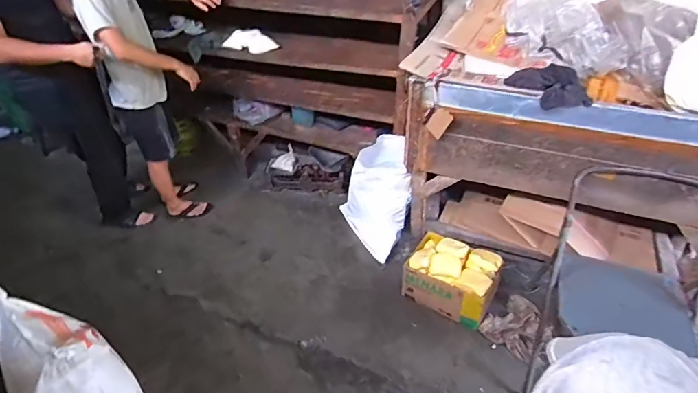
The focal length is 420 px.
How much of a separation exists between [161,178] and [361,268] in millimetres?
1162

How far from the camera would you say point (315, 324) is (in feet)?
5.91

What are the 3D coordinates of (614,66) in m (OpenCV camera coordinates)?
(0.953, -0.465, 1.491)

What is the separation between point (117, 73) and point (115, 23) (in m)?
0.22

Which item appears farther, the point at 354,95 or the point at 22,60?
the point at 354,95

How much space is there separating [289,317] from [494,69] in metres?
1.34

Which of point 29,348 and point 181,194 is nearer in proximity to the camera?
point 29,348

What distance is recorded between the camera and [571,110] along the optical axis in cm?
131.6

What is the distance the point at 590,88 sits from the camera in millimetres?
1504

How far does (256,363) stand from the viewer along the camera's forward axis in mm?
1717

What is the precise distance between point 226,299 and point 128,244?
0.70 meters

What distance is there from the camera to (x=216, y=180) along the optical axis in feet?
8.30

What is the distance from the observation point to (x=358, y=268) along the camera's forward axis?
200.3cm

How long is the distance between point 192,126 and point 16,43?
101.2cm

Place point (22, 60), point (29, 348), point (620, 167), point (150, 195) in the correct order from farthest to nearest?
1. point (150, 195)
2. point (22, 60)
3. point (620, 167)
4. point (29, 348)

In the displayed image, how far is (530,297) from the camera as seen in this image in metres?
1.85

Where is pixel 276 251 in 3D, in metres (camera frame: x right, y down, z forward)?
(-0.381, 0.290, 2.182)

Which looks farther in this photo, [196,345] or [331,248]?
[331,248]

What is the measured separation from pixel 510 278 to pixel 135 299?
1.72 meters

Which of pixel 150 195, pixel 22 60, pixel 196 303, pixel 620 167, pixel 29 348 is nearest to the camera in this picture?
pixel 29 348

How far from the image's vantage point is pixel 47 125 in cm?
190.2

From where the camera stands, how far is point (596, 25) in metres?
1.45

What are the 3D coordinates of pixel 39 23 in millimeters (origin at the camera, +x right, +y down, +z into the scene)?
(-1257, -705, 1688)
